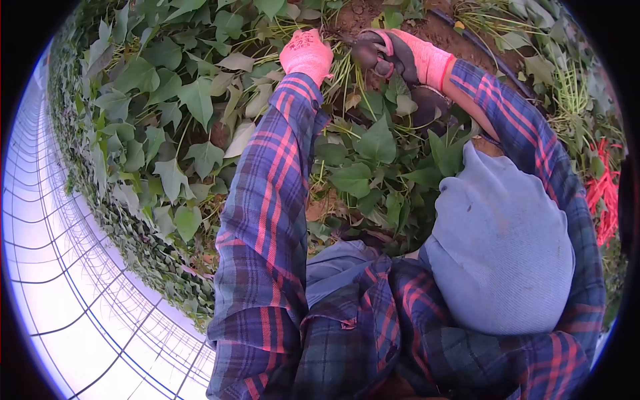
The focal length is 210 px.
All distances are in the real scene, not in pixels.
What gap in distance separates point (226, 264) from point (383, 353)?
16.1 cm

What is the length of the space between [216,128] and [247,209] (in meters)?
0.562

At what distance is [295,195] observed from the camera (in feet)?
0.748

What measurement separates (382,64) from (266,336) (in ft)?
1.197

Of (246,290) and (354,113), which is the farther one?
(354,113)

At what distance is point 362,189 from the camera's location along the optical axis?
0.969 ft

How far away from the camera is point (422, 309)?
13.5 centimetres

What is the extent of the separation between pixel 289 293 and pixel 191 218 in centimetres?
34.6

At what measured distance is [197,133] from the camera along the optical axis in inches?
21.11

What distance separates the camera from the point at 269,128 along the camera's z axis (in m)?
0.226

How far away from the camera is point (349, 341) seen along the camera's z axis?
159mm

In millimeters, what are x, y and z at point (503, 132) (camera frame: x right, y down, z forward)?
(234, -96, 171)

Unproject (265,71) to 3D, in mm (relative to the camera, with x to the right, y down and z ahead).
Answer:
(-106, -265, 328)

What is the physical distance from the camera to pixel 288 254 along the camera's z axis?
0.649 ft

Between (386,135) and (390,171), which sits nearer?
(386,135)

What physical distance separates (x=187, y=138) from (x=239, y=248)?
523mm

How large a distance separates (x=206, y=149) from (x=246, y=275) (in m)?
0.347

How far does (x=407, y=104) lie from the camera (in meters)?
0.288

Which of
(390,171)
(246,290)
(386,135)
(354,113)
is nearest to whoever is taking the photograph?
(246,290)

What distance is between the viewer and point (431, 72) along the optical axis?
8.50 inches

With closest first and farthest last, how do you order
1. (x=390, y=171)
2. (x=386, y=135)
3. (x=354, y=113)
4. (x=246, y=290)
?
1. (x=246, y=290)
2. (x=386, y=135)
3. (x=390, y=171)
4. (x=354, y=113)

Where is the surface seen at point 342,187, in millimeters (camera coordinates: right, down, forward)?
(32, -29, 299)
